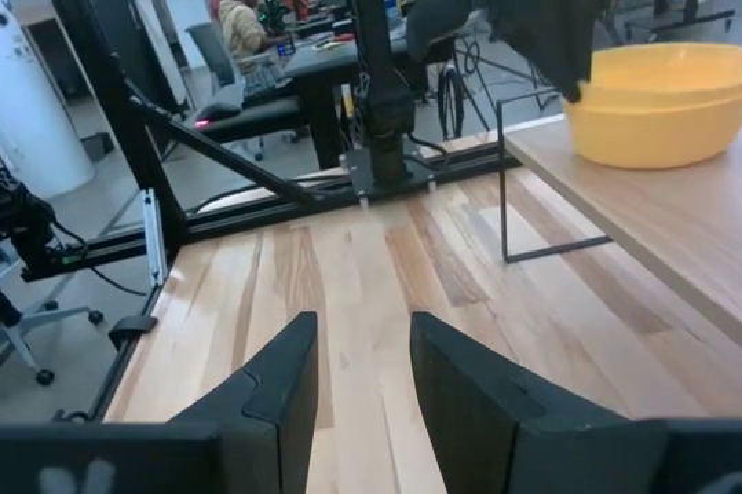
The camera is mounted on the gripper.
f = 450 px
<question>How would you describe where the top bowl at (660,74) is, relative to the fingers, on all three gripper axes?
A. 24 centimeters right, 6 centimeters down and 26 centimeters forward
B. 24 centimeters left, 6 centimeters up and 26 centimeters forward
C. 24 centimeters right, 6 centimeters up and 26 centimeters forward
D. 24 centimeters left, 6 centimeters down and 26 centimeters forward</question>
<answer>C</answer>
